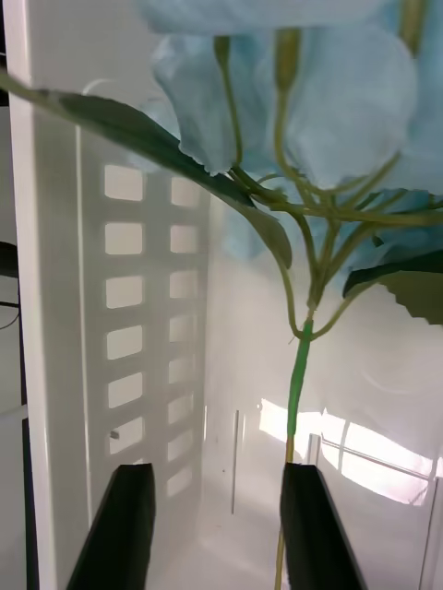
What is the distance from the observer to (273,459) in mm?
217

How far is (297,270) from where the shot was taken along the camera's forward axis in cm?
19.5

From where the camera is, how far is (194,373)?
229 mm

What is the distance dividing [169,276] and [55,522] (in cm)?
12.9

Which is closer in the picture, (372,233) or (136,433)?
(372,233)

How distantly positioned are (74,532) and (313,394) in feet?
0.451

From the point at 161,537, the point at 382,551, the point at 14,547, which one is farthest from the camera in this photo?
the point at 14,547

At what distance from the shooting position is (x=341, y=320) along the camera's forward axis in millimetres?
185

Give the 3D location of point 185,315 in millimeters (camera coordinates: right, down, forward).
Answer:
(-20, 12, 216)

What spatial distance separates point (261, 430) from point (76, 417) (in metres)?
0.109

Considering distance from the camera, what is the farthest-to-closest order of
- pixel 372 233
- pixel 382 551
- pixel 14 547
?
pixel 14 547, pixel 382 551, pixel 372 233

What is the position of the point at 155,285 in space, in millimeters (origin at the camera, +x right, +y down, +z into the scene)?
(-34, -5, 194)

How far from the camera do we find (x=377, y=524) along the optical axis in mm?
188

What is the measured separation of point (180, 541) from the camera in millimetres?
237

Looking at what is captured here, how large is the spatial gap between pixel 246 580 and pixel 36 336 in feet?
0.662

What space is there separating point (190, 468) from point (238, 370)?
0.076 metres

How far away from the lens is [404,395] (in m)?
0.173

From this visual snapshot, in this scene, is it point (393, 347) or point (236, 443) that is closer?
point (393, 347)

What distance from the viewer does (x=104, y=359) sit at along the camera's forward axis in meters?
0.174

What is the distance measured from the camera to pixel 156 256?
191 millimetres

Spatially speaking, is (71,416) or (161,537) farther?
(161,537)

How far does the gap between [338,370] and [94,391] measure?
0.403ft

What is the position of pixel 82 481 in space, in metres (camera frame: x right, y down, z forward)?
(-0.065, 0.089, 0.172)
